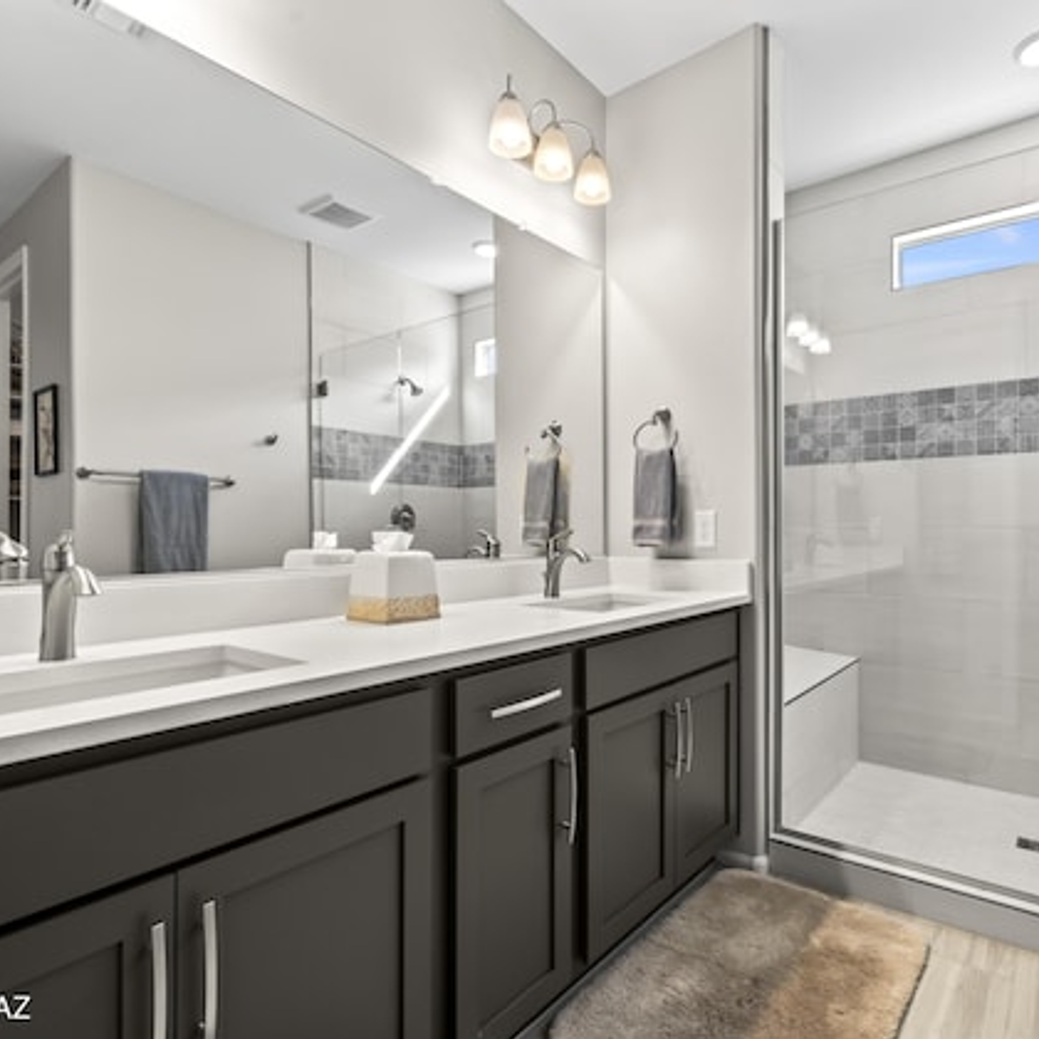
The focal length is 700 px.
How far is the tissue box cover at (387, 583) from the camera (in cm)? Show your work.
Opposite edges: (348, 587), (438, 587)
Actual size ~ 20.3 cm
Apparent size = 438 - 348 = 90 px
Depth = focal length * actual size / apparent size = 700 * 20.3 / 90 = 157.9 cm
